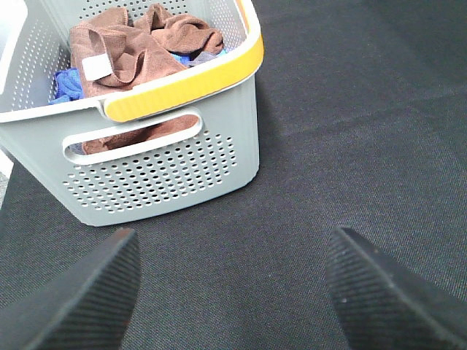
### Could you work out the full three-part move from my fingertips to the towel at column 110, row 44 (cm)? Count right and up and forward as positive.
(-15.7, +4.4, +40.8)

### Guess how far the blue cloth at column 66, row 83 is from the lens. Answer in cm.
48.2

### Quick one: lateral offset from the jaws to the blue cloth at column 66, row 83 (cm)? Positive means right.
-21.4

